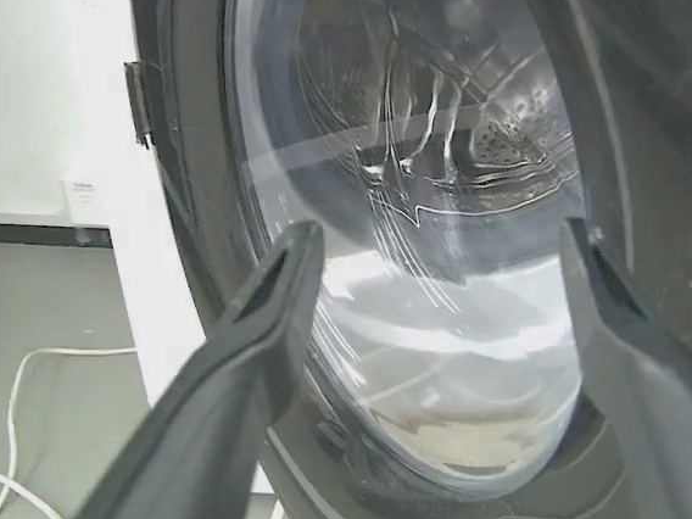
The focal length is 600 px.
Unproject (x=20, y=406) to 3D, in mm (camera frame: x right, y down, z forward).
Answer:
(-429, 194, 889)

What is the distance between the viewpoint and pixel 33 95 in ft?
3.676

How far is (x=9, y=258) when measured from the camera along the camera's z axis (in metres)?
1.243

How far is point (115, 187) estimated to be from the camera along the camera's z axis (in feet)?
1.701

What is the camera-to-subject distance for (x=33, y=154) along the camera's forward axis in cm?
118.4

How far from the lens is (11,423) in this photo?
2.829 feet

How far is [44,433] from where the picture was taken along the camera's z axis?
840 mm

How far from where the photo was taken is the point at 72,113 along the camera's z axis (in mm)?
1122

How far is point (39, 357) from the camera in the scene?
0.977m

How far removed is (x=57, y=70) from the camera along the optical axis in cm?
108.5
